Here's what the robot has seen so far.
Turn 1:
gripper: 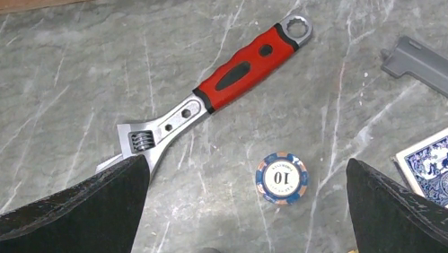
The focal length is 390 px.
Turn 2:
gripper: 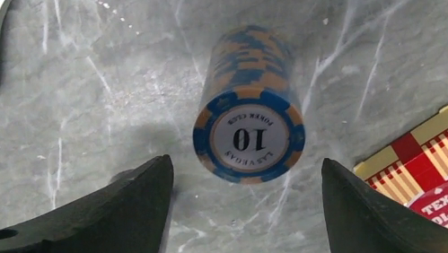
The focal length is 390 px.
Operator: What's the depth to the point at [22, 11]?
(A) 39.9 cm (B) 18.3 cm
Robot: (B) 18.3 cm
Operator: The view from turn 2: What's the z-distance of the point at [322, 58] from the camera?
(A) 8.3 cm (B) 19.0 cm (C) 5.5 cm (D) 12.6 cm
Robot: (B) 19.0 cm
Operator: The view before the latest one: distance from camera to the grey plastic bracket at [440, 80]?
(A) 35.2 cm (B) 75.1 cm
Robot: (A) 35.2 cm
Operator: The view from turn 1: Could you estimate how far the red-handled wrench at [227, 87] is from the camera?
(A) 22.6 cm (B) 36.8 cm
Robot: (B) 36.8 cm
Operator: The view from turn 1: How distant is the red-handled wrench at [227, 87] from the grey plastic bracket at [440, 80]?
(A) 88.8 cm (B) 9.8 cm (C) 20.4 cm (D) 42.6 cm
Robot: (C) 20.4 cm
